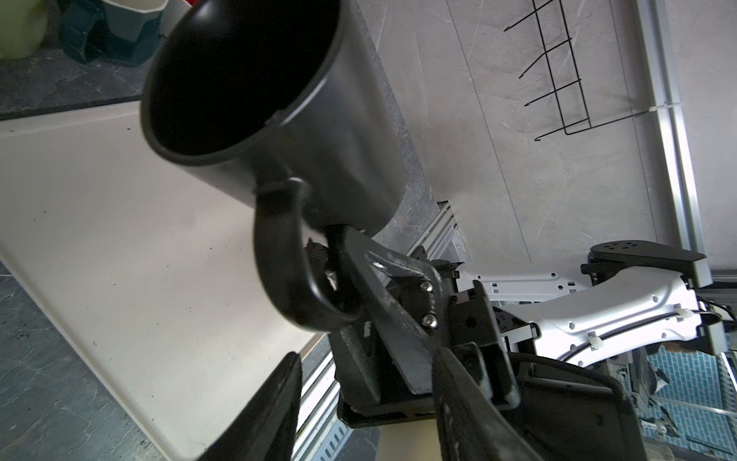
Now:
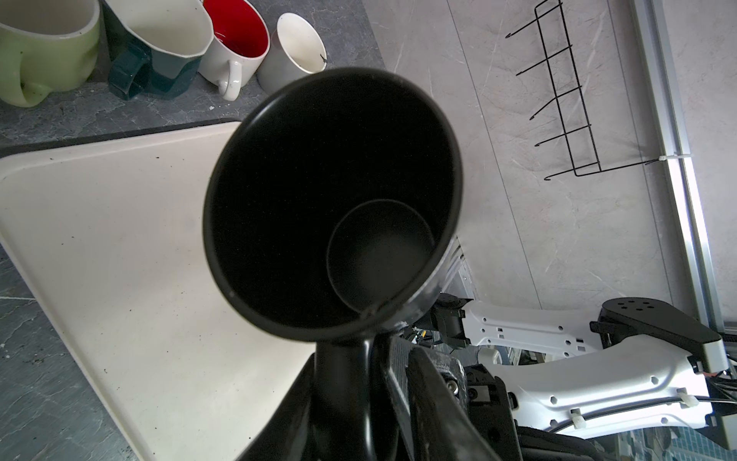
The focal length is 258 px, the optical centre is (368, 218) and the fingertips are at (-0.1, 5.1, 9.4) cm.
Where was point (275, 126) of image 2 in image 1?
[210, 33]
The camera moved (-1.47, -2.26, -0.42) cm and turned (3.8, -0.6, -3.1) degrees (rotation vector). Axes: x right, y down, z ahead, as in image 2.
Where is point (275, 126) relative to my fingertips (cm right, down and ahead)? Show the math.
In image 1: (210, 33)
Lens distortion: small
Corrected for the turn = (210, 33) rotated by (-3.8, 0.6, 3.1) degrees = (230, 51)
Disparity in y = 51 − 126 = -75 px
Pixels from centre = 51 − 218 = -167 px
Depth = (focal length × move down − pixels from centre × move ahead) ÷ disparity = (258 × (-2.26) − (-167) × (-0.42)) ÷ (-75) = (-583.08 − 70.14) ÷ (-75) = -653.22 ÷ (-75) = 8.7 cm
Right of the camera ≈ -3.2 cm
Down from the camera ≈ -2.9 cm
Offset = (right, down, depth) − fingertips = (-3.2, -2.9, 8.7) − (-0.1, 5.1, 9.4) = (-3.1, -8.0, -0.7) cm
If I closed now, would that point be between the fingertips? no
